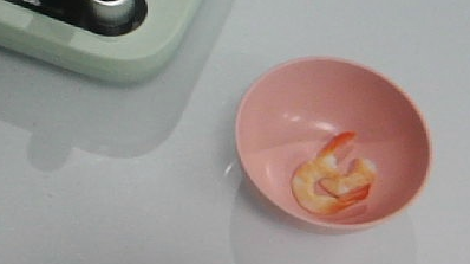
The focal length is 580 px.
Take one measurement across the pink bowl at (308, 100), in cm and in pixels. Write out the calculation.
Real size: about 13.0 cm
Edges: (251, 85), (411, 199)
Size in pixels = sqrt((411 - 251)^2 + (199 - 85)^2) = 196 px
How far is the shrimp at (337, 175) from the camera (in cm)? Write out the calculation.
Real size: about 5.9 cm
Edges: (297, 201), (363, 159)
Size in pixels = sqrt((363 - 297)^2 + (201 - 159)^2) = 78 px
Distance from the camera = focal length * real size / size in pixels = 580 * 5.9 / 78 = 43.9 cm
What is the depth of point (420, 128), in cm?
40.0
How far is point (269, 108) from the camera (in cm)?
41.7
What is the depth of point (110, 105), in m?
0.445
